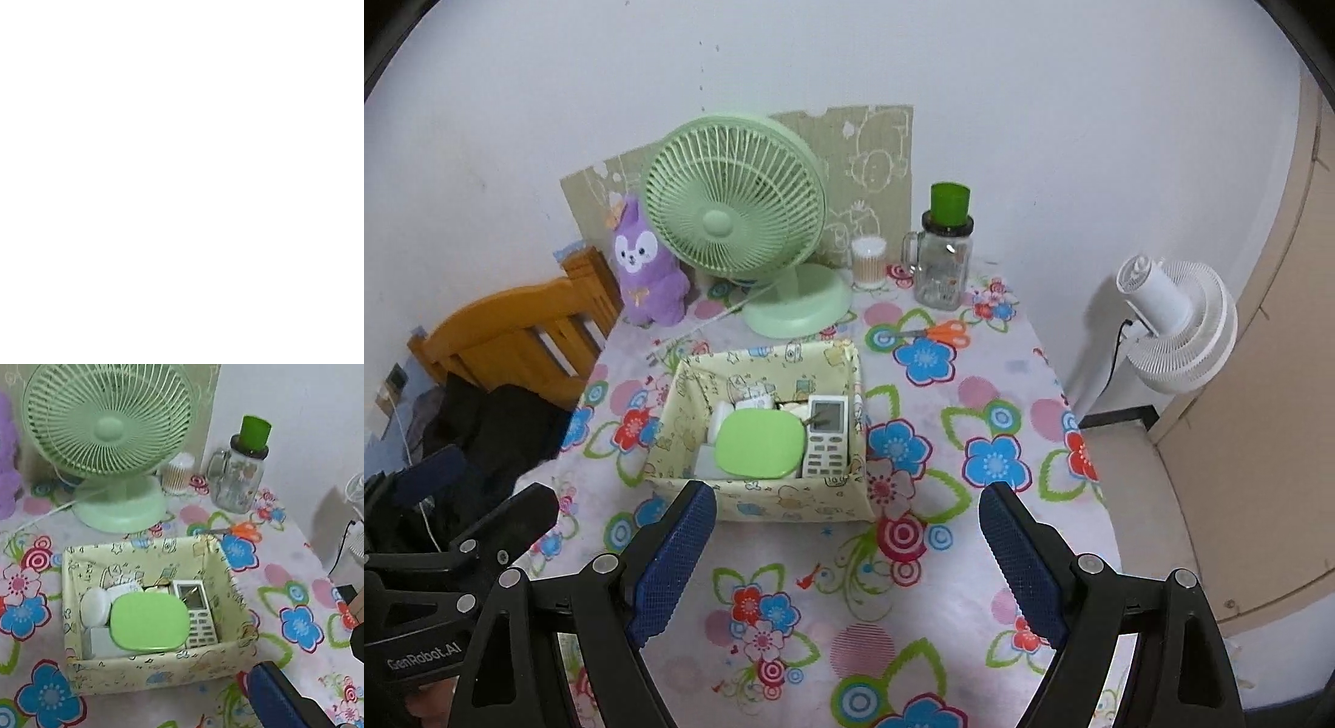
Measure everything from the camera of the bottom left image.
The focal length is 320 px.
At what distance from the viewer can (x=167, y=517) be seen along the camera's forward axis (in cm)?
58.1

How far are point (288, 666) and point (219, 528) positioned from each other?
0.906 ft

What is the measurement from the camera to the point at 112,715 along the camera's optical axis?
1.065ft

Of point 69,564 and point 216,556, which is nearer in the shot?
point 69,564

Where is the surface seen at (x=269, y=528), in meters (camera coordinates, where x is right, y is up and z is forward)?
(0.175, 0.035, 0.622)

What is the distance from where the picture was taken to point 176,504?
0.615 m

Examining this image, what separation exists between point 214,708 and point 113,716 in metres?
0.123

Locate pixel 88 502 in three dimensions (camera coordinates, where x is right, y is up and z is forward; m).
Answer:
(-0.162, 0.078, 0.544)

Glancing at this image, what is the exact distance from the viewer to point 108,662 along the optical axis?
0.899ft

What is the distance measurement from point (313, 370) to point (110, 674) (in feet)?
2.343

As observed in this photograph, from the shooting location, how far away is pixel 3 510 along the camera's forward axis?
49.4 centimetres

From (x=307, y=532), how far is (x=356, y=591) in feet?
2.446

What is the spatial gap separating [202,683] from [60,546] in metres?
0.301

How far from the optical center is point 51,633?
0.380m

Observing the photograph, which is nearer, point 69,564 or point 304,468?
point 69,564

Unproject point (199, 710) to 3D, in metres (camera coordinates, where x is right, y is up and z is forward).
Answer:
(0.028, -0.195, 0.351)

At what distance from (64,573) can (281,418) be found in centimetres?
59.5

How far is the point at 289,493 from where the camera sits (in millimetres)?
865

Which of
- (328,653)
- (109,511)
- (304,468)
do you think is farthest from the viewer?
(304,468)

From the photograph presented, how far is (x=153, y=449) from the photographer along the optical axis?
15.46 inches

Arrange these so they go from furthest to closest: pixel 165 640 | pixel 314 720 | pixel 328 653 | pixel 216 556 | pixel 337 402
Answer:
pixel 337 402 > pixel 328 653 > pixel 216 556 > pixel 165 640 > pixel 314 720

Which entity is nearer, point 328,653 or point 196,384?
point 328,653

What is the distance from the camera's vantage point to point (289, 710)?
3.26 inches
